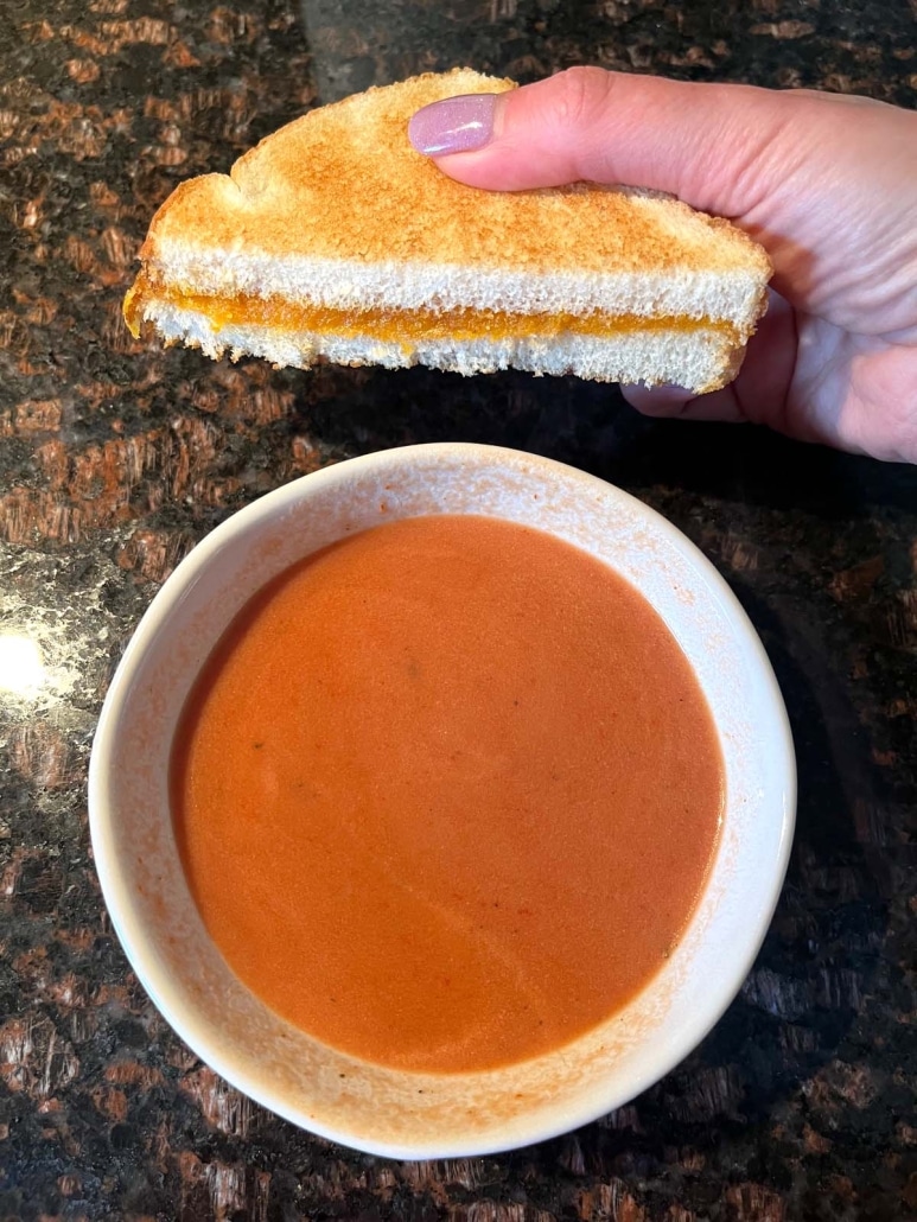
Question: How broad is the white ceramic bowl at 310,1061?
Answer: Best guess: 14.3 centimetres.

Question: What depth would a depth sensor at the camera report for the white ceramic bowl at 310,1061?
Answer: Maybe 24.8 centimetres.

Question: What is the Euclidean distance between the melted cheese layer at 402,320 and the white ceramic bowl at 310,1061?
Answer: It's about 15.4 centimetres.

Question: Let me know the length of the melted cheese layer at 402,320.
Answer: That's around 13.1 centimetres.

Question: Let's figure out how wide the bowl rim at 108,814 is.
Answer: Around 14.0 centimetres, I'd say.

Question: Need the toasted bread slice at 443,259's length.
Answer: Maybe 12.9 centimetres.

